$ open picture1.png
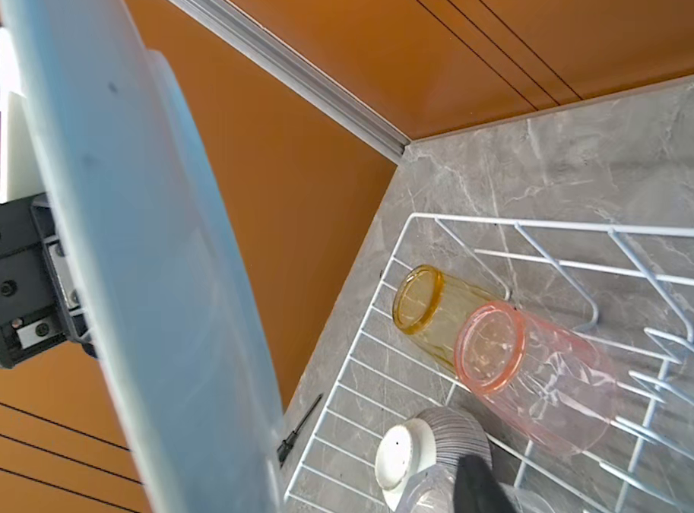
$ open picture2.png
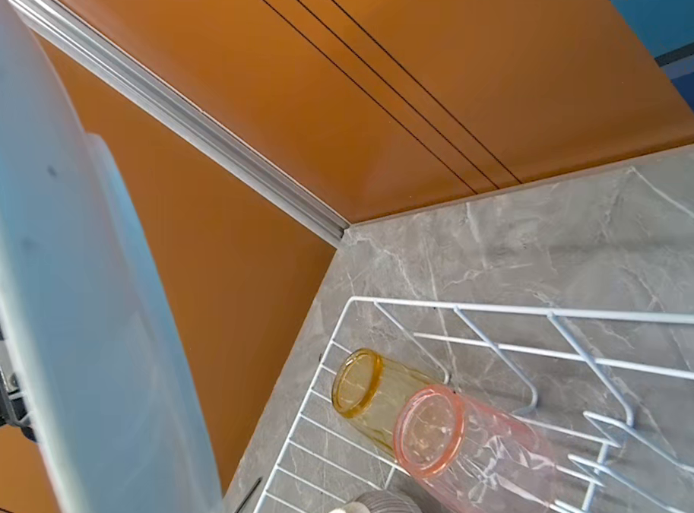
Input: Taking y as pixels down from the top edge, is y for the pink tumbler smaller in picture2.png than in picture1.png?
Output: no
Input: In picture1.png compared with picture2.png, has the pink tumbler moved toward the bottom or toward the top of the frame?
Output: toward the top
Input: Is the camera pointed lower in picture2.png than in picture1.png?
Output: no
